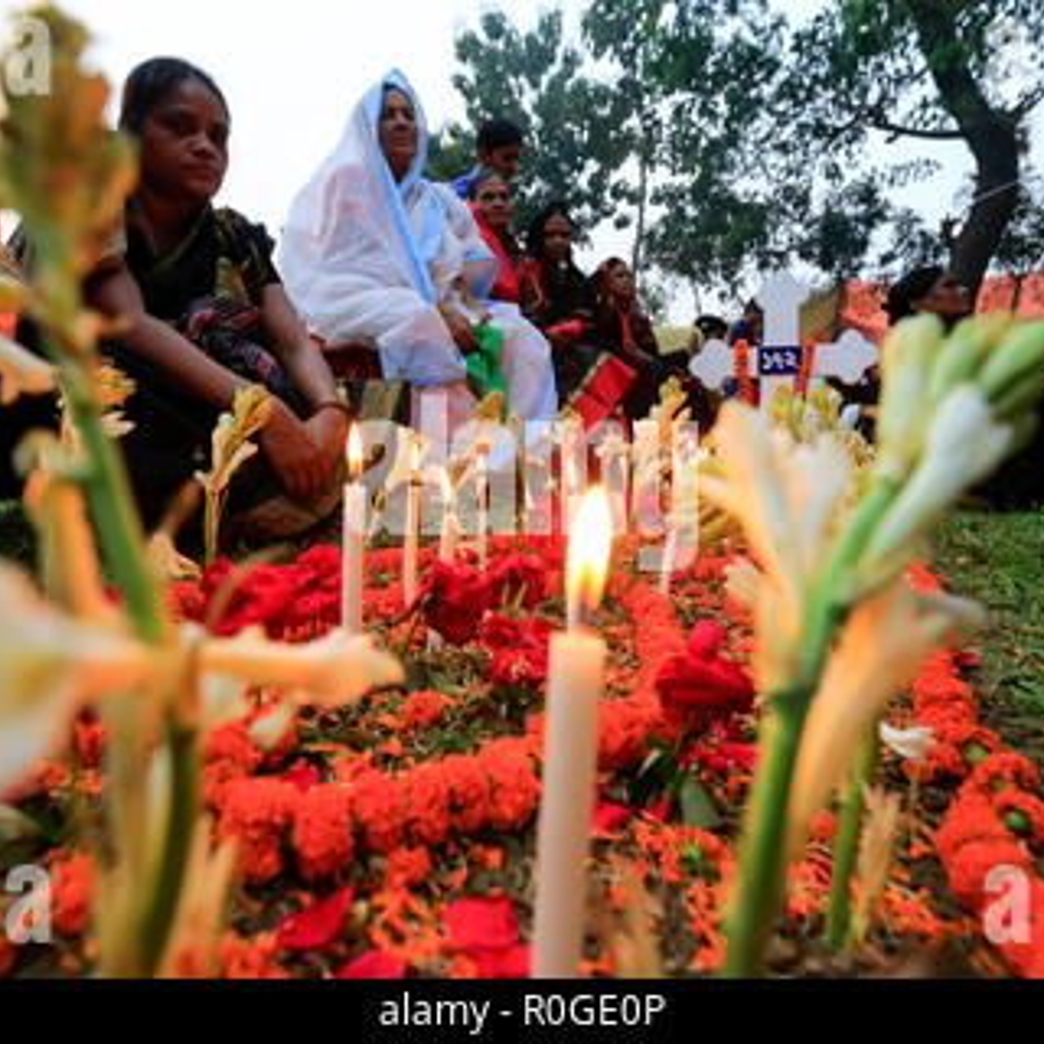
Tell me how far into the scene the white lily flower located at column 57, row 673 sits, measured from the camera. (in inches) Answer in a sentence.
Answer: The distance between the camera and the white lily flower located at column 57, row 673 comes out to 7.9 in.
Tell me how far into the scene the lit candle located at column 572, row 752 sits, measured from the camera. (in inches) Answer in a sentence.
Answer: The scene depth at the lit candle located at column 572, row 752 is 11.6 in.
Need depth of the person kneeling on grass located at column 210, row 327 from the camera. (in inches) Answer in a sentence.
Answer: The camera sees the person kneeling on grass located at column 210, row 327 at a depth of 52.5 in.
For this image, determine the depth of the point at column 491, row 787. (in inches) Answer in a sentence.
Answer: The camera is separated from the point at column 491, row 787 by 20.3 in.
Looking at this photo, is the point at column 226, row 278 farther from the camera than the point at column 676, row 862?
Answer: yes
Report the depth value at the point at column 321, row 813. (in inches) Answer in a sentence.
Answer: In this image, the depth of the point at column 321, row 813 is roughly 18.1 in.
How far is the white lily flower located at column 57, row 673 away from the lit candle located at column 572, row 752, in inches? Answer in a sentence.
Answer: A straight line from the white lily flower located at column 57, row 673 to the lit candle located at column 572, row 752 would be 6.3 in long.
